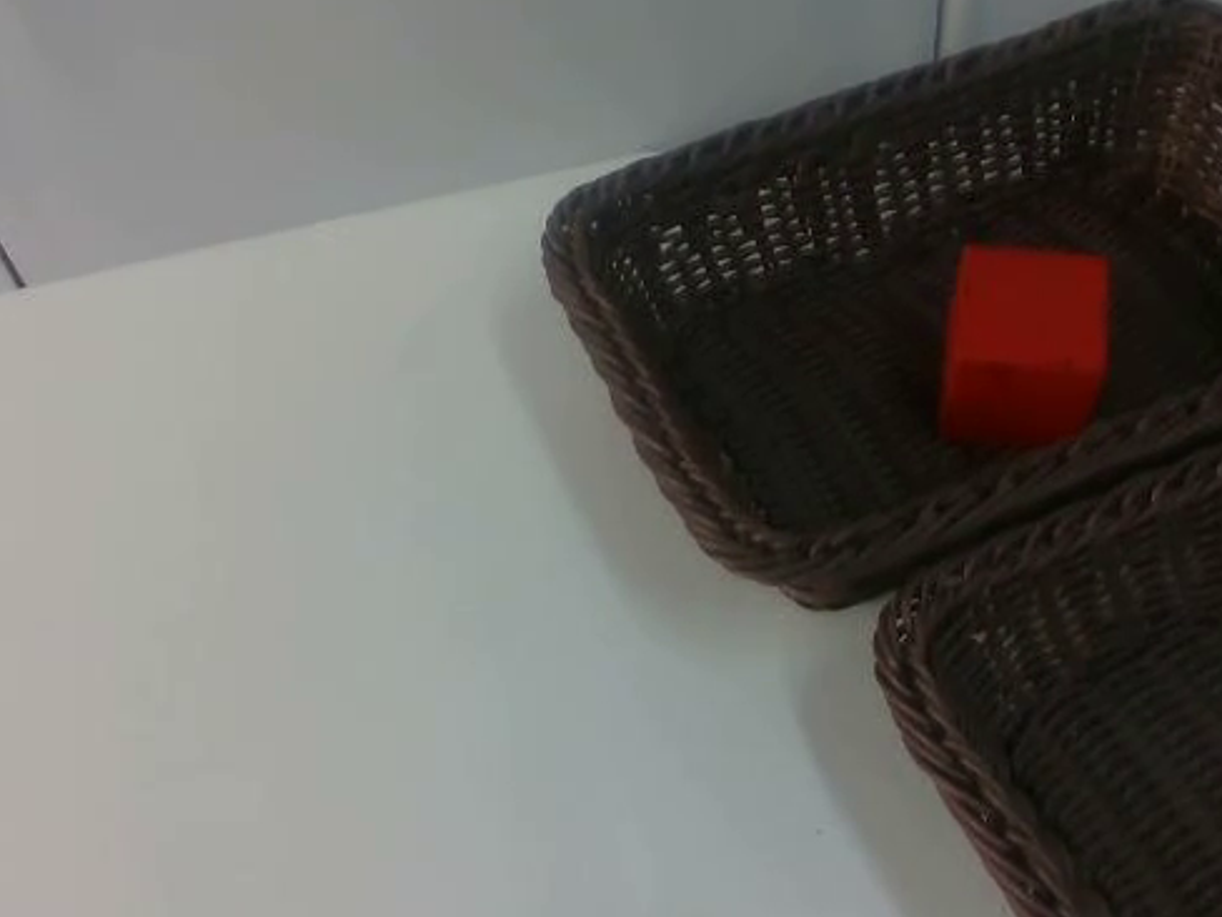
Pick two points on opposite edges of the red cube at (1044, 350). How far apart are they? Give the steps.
True size ≈ 5.2 cm
Edge pixels: (946, 341), (1106, 356)
Size in pixels = √((1106 − 946)² + (356 − 341)²) = 161 px
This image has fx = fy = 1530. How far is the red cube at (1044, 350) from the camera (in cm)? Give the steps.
Distance = focal length × true size ÷ size in pixels = 1530 × 5.2 ÷ 161 = 49.4 cm
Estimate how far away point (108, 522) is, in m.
0.565
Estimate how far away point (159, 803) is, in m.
0.500
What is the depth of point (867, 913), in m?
0.472
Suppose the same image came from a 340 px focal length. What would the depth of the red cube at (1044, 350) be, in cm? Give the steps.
Distance = focal length × true size ÷ size in pixels = 340 × 5.2 ÷ 161 = 11.0 cm
